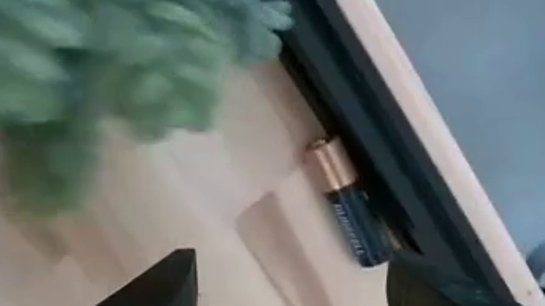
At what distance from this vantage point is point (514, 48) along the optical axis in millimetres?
1378

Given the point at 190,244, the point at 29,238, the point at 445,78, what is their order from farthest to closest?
the point at 445,78
the point at 190,244
the point at 29,238

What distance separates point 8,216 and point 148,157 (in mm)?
48

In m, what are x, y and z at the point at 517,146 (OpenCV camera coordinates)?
(0.627, -0.014, 1.362)

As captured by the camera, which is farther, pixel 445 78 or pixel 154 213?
pixel 445 78

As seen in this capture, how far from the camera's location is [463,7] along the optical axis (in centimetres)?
131.9

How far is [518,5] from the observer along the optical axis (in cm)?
139.2

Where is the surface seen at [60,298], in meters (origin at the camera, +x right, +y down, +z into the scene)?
(-0.070, 0.048, 0.162)

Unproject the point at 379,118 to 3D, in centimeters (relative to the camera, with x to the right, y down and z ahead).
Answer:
(3.8, -1.2, 19.0)

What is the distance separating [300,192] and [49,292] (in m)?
0.10

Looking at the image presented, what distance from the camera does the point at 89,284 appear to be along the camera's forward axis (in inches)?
6.53

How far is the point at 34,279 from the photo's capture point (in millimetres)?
159

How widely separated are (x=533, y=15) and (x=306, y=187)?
143.3cm

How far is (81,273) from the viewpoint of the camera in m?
0.17

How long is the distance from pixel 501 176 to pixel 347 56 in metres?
1.28

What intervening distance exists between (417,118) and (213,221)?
3.39 inches

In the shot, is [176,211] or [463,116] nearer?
[176,211]

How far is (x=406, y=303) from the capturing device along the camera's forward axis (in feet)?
0.31

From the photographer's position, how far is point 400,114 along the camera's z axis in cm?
19.4

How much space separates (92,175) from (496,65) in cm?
136.0

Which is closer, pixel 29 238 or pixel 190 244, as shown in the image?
pixel 29 238

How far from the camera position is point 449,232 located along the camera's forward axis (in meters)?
0.20

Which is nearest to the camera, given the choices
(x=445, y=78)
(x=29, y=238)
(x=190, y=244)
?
(x=29, y=238)
